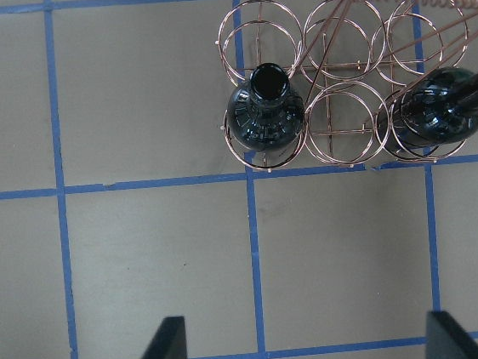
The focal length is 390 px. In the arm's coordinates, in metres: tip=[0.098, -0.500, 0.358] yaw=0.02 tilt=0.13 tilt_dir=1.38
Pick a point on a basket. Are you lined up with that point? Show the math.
Basket: at (340, 135)
Spot straight below the gripper: (277, 231)
Gap right in the picture ~ 0.086 m
Gap up in the picture ~ 0.125 m
Picture right, in the arm's axes = (cos(yaw), sin(yaw)) = (cos(0.02), sin(0.02)) = (1.000, 0.020)
Picture up, in the arm's axes = (-sin(yaw), cos(yaw)) = (-0.020, 1.000)
Move = gap right * picture right + gap up * picture up = 0.086 * (1.000, 0.020) + 0.125 * (-0.020, 1.000) = (0.083, 0.127) m
Target = tip + move = (0.098, -0.500) + (0.083, 0.127) = (0.181, -0.373) m
Distance to move = sqrt(0.083**2 + 0.127**2) = 0.152 m
Lined up (within 0.02 m)? 0.152 >= 0.02, so no
